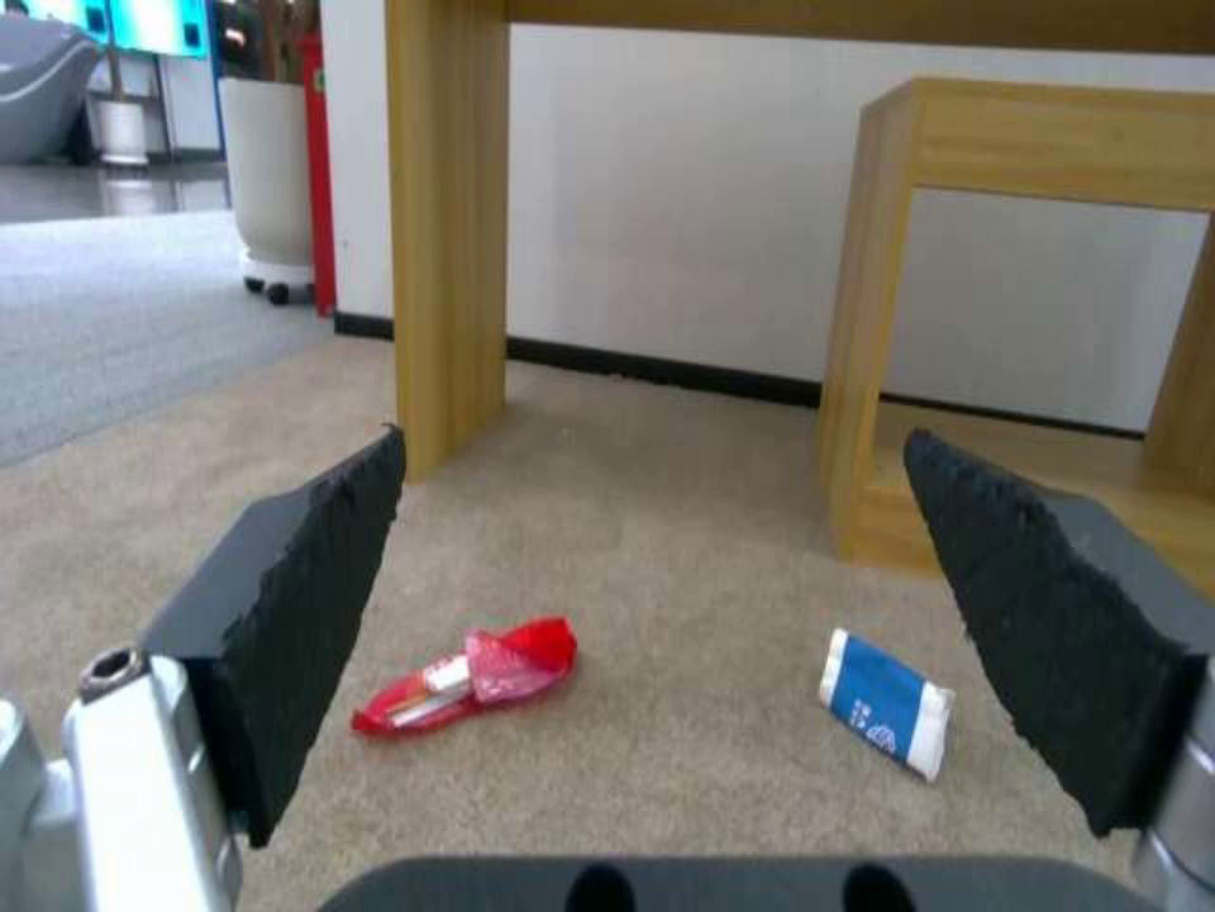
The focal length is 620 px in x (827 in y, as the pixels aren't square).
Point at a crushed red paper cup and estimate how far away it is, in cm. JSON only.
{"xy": [508, 666], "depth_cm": 60.8}
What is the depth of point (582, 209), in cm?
149.5
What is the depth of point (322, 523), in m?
0.090
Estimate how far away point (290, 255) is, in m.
1.910
